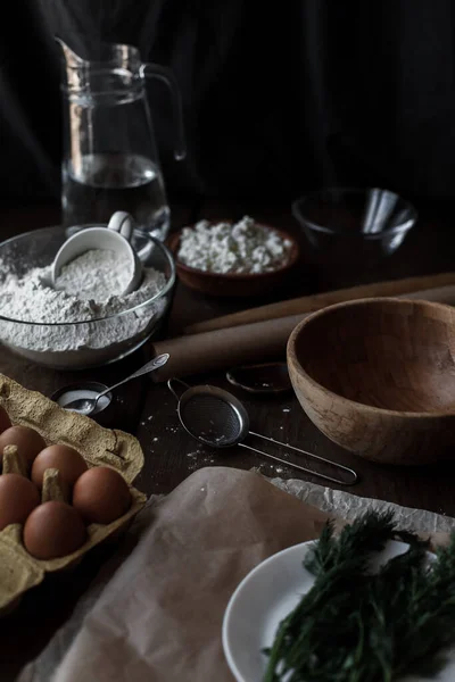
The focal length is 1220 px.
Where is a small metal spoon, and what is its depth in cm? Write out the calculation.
Pixel: (93, 401)
Opposite edges: (71, 410), (168, 355)
Span in pixels = √((168 − 71)² + (410 − 355)²) = 112 px
True span ≈ 11.0 cm
Distance from the camera = focal length × true span / span in pixels = 1220 × 11.0 / 112 = 119.8 cm
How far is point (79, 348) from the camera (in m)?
1.194
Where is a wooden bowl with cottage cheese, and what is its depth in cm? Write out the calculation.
Pixel: (233, 257)
Opposite edges: (173, 254), (297, 259)
Span in pixels = √((297 − 173)² + (259 − 254)²) = 124 px
True span ≈ 14.1 cm
Distance from the camera = focal length × true span / span in pixels = 1220 × 14.1 / 124 = 138.7 cm
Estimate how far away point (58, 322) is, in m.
1.189
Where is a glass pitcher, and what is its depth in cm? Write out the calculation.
Pixel: (113, 140)
Opposite edges: (108, 44), (108, 219)
Span in pixels = 219 − 44 = 175 px
True span ≈ 20.3 cm
Distance from the camera = focal length × true span / span in pixels = 1220 × 20.3 / 175 = 141.5 cm
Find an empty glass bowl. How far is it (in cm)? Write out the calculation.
Pixel: (354, 223)
Opposite edges: (296, 218), (413, 224)
Span in pixels = √((413 − 296)² + (224 − 218)²) = 117 px
True span ≈ 14.8 cm
Distance from the camera = focal length × true span / span in pixels = 1220 × 14.8 / 117 = 154.3 cm
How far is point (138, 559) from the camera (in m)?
0.995
